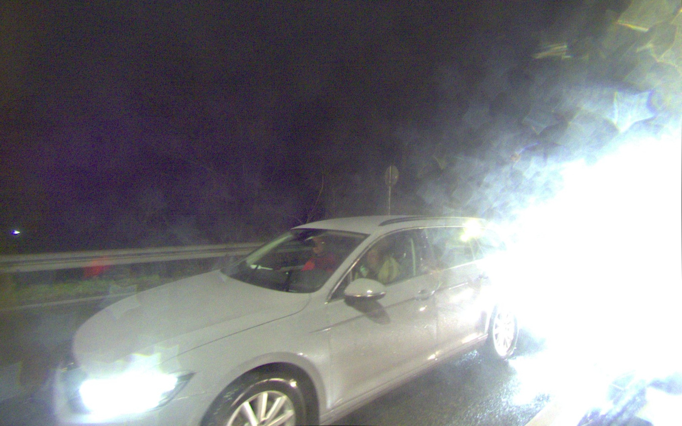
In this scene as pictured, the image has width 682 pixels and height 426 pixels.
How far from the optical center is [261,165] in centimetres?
1775

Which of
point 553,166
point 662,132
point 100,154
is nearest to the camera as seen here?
point 100,154

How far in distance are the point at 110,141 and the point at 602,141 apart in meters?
41.7

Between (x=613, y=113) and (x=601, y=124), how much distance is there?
5.43ft

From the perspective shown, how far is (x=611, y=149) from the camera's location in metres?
34.7

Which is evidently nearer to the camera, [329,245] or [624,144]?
[329,245]

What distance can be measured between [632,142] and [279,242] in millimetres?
44032

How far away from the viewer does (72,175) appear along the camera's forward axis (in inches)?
2467

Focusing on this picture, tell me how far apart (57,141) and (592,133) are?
46723 millimetres

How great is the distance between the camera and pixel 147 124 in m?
13.8

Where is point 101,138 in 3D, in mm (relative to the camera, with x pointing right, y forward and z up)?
(-9063, 13579, 2599)

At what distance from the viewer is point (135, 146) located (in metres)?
14.8

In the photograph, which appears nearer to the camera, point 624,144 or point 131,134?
point 131,134

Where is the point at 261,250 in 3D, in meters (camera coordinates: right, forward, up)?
(-0.74, 3.50, -0.39)

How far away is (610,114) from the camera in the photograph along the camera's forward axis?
41743mm

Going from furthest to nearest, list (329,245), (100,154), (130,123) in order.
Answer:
(130,123) > (100,154) > (329,245)

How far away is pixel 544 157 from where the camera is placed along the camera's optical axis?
29892 mm

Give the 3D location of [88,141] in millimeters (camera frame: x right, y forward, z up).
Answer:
(-9230, 13127, 2417)

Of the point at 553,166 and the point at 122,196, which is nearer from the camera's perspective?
the point at 122,196

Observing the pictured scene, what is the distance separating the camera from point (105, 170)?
14624mm

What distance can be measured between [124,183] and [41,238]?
15492 mm

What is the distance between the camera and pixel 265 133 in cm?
1670

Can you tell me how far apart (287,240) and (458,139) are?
83.2 feet
